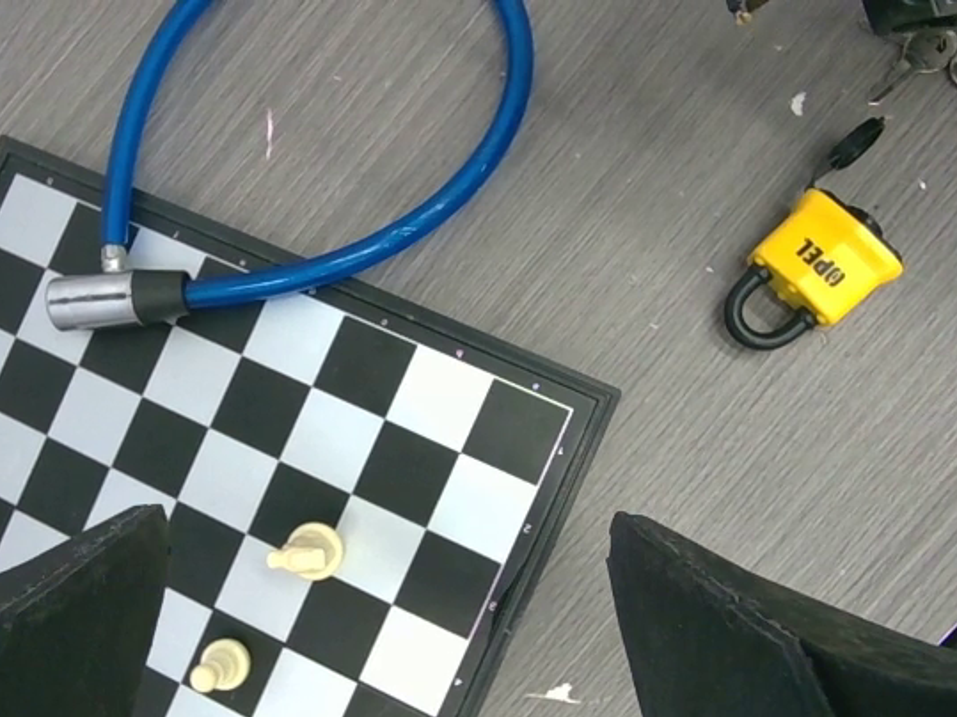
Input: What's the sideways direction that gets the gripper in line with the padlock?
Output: right
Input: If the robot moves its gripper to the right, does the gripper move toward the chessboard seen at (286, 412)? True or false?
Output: false
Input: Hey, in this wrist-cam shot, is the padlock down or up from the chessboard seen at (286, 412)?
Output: up
